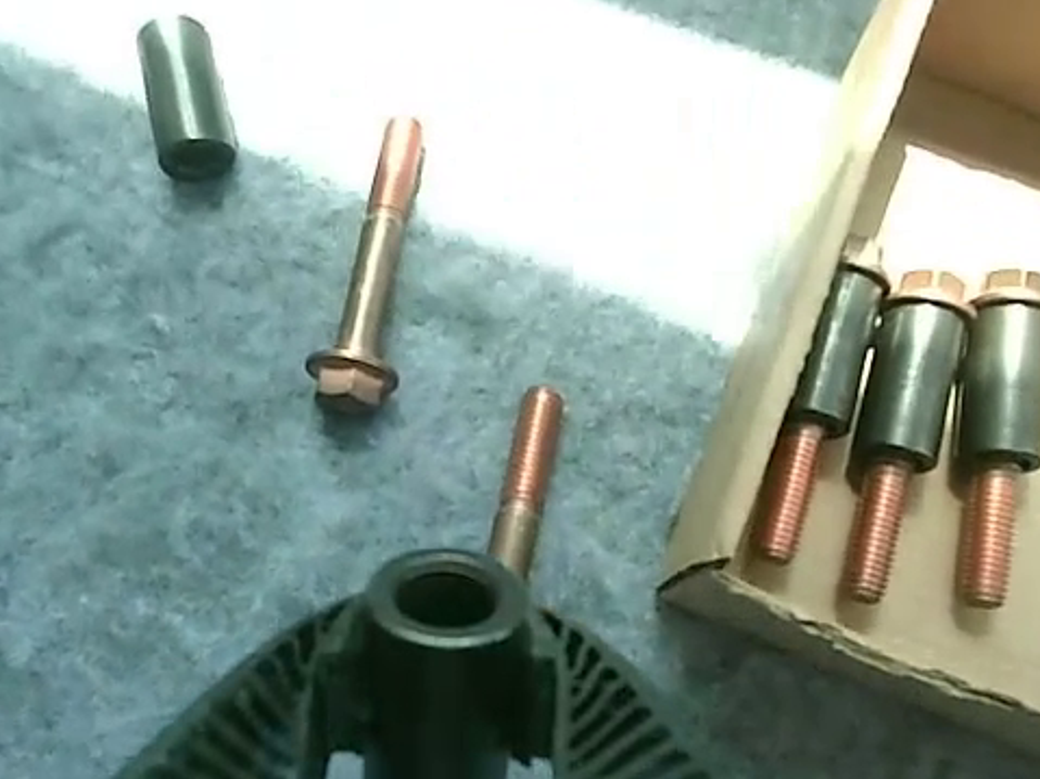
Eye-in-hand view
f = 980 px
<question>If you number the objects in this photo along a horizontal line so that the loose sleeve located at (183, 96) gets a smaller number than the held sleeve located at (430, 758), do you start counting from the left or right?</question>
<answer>left</answer>
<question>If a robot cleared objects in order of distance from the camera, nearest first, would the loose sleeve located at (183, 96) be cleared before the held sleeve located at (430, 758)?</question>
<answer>no</answer>
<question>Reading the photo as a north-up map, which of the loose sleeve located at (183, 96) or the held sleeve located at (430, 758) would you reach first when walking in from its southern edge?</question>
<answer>the held sleeve</answer>
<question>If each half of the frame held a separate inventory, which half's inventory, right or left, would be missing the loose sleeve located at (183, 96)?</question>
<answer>right</answer>
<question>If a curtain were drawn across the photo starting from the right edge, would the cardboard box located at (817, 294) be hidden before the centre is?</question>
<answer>yes</answer>
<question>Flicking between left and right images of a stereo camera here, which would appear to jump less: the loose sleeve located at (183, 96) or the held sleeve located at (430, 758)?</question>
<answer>the loose sleeve</answer>
